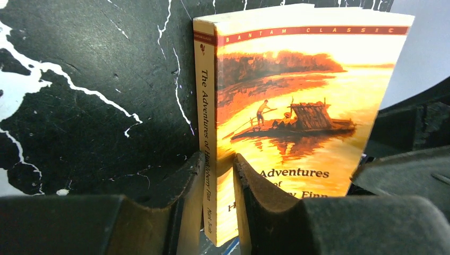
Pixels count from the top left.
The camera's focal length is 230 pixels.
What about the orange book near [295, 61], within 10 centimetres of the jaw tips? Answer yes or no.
yes
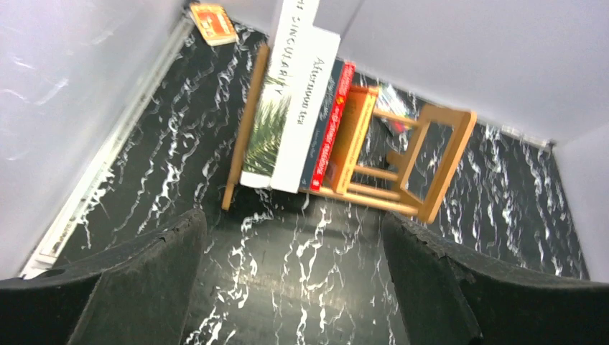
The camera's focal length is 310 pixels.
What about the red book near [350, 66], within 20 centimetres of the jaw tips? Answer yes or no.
no
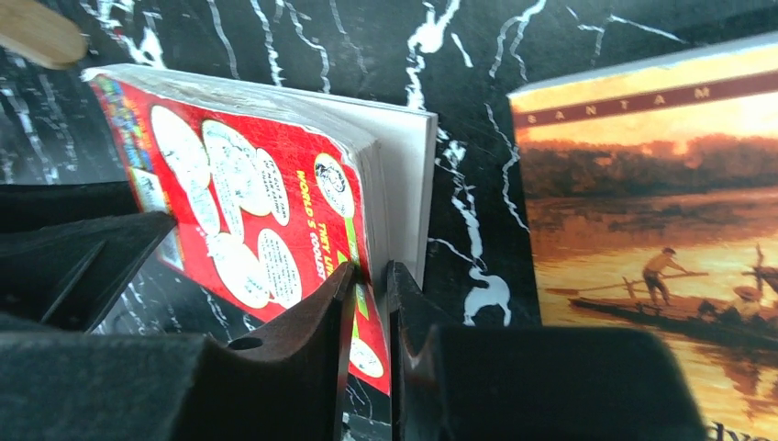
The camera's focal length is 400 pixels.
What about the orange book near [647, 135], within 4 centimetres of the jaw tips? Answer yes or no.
no
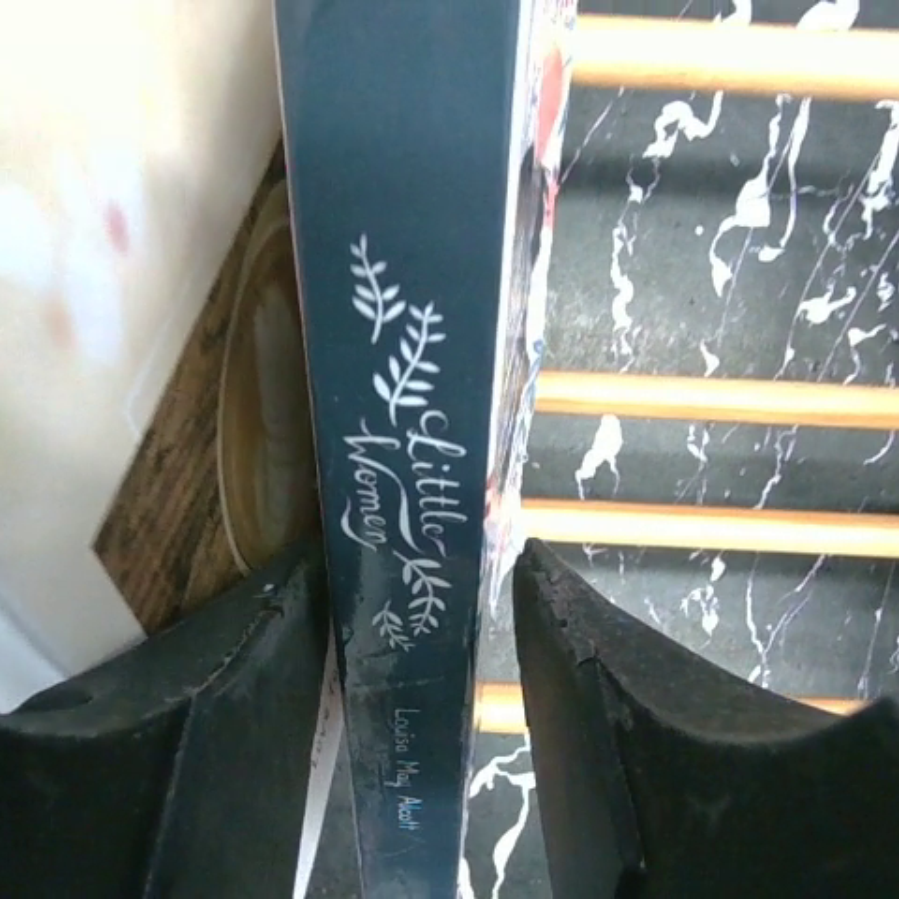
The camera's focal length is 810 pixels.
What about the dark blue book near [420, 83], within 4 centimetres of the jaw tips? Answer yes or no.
no
